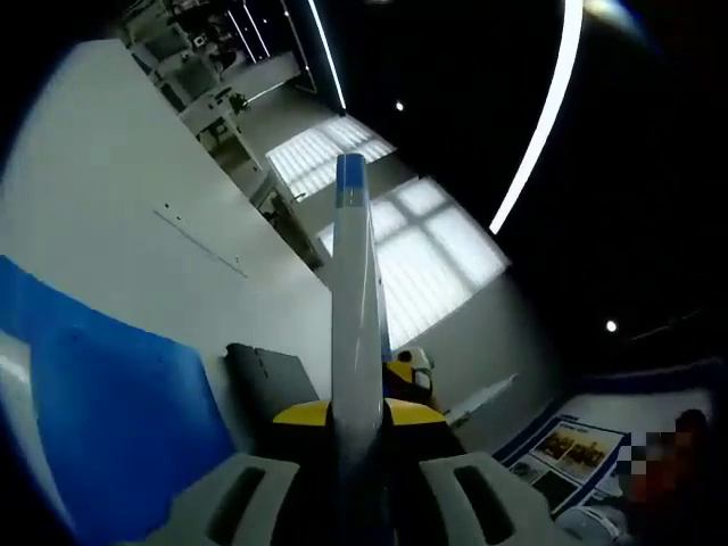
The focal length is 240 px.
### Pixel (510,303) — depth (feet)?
7.7 ft.

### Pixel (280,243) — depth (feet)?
4.0 ft.

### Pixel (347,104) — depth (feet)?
11.8 ft.

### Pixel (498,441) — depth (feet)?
6.2 ft.

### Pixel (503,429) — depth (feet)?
6.3 ft.

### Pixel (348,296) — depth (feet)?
0.4 ft.

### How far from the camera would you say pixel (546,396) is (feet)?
6.3 ft.

